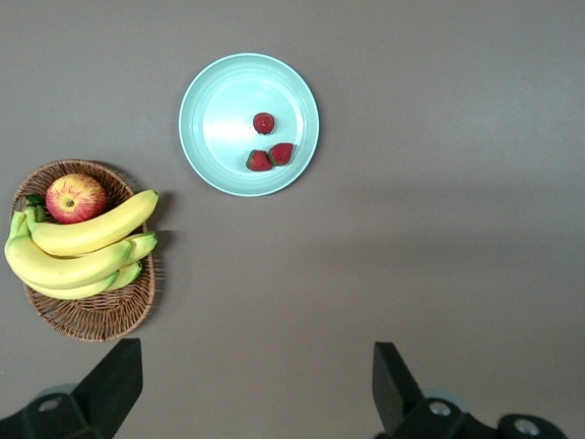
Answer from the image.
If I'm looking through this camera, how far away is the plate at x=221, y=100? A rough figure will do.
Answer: 562 mm.
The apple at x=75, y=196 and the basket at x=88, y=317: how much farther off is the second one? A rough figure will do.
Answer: 88 mm.
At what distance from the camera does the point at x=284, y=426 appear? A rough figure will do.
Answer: 655 mm.
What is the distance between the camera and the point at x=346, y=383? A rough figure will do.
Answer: 642 mm.
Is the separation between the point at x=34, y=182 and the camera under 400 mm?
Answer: No.
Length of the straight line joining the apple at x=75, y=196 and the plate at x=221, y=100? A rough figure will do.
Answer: 241 mm.
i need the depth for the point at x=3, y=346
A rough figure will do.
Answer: 634 mm.
